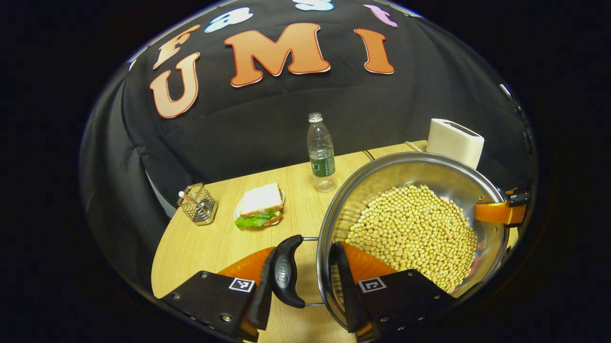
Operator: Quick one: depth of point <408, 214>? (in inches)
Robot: 6.4 in.
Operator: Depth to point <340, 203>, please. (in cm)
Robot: 15.0 cm.
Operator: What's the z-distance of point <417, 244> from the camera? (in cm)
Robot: 12.9 cm.
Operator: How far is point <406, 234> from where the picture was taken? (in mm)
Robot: 144 mm.
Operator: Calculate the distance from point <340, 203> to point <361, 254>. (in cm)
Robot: 6.2 cm.
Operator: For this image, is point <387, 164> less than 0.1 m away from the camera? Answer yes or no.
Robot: No.
